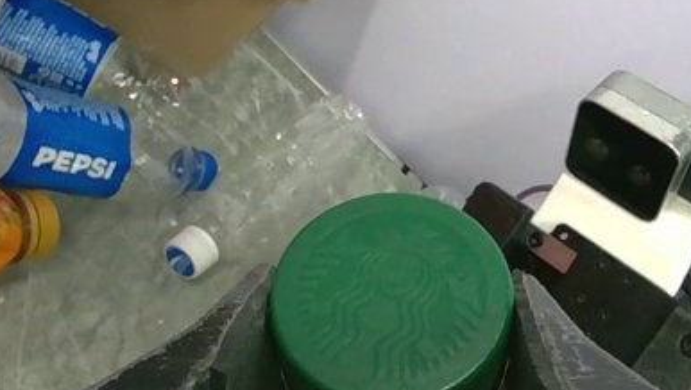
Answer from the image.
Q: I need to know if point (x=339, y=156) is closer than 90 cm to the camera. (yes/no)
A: Yes.
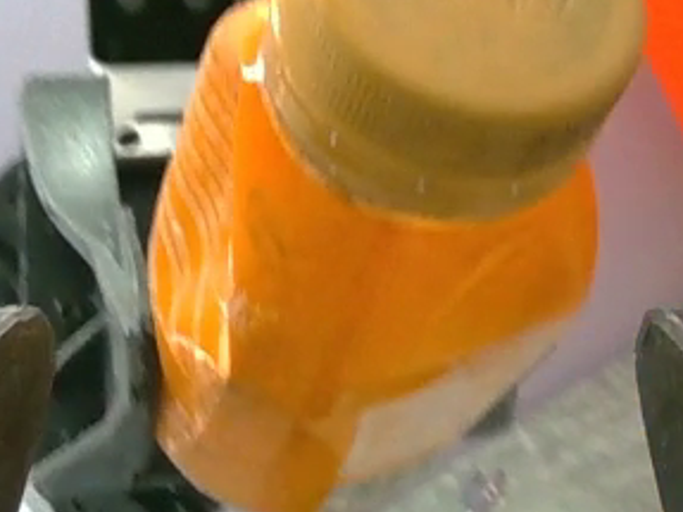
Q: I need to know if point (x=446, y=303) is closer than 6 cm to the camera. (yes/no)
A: No.
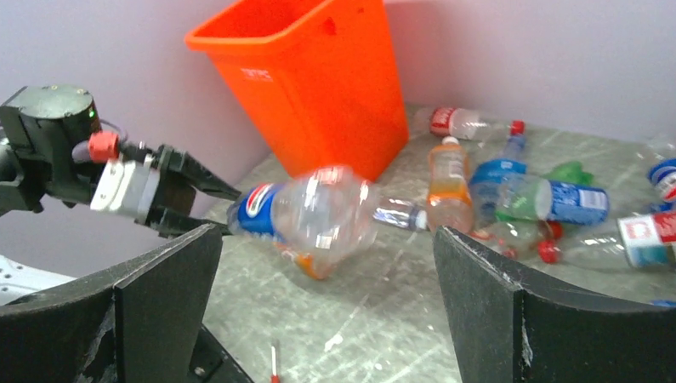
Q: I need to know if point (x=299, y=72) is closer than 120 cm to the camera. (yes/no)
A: Yes.
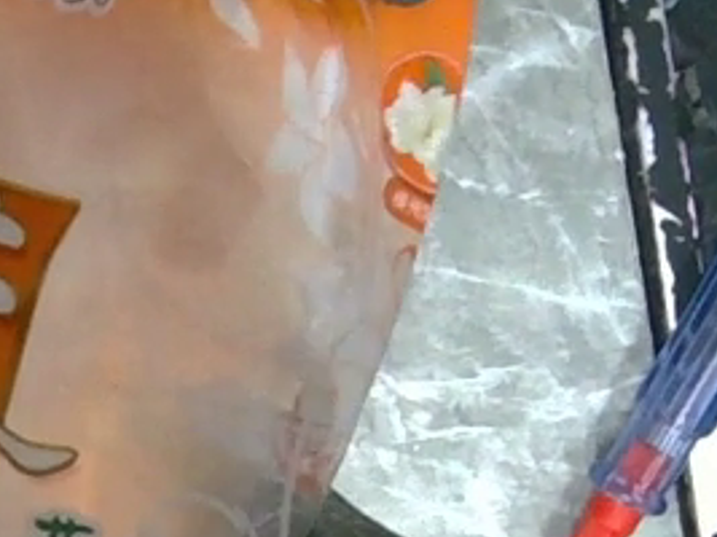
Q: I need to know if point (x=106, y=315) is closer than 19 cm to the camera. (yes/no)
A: Yes.
